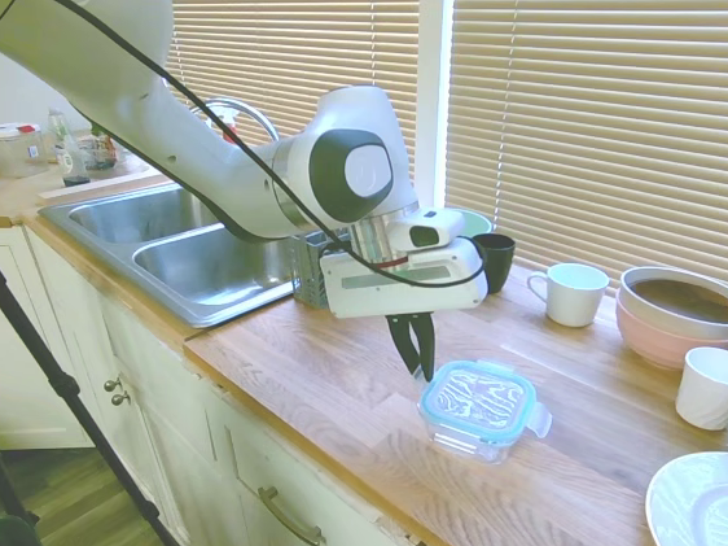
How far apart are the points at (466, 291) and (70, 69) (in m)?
0.395
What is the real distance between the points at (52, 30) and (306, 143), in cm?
20.4
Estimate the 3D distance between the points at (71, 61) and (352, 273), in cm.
36.2
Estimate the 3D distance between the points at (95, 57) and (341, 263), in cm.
34.8
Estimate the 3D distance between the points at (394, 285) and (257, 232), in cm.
16.7
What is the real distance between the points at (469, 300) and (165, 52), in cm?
36.3
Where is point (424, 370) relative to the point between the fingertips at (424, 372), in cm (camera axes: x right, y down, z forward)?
-0.1, -0.5, -1.5
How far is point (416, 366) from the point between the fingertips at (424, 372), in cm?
1.9
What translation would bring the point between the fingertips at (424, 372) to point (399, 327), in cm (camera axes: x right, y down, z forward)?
-3.2, -5.9, -2.7
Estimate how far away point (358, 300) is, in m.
0.630
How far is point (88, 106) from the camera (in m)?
0.362
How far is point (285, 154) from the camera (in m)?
0.465
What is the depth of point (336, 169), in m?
0.450
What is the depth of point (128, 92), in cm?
34.1
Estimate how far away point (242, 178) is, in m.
0.497
